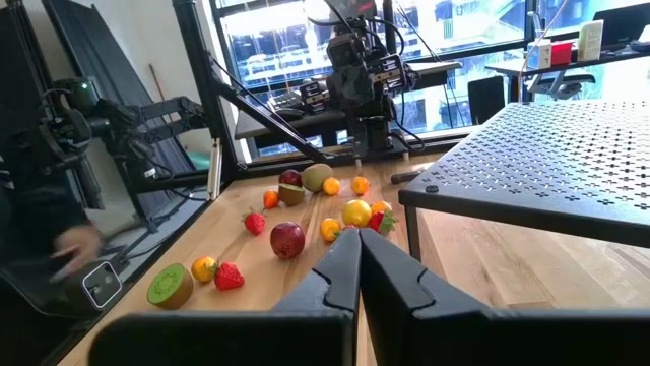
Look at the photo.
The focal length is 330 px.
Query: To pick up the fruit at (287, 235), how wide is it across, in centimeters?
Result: approximately 4.4 cm
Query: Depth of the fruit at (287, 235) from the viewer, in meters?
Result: approximately 0.428 m
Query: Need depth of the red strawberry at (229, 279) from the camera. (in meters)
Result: approximately 0.393 m
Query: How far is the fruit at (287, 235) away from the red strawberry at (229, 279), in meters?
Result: approximately 0.088 m
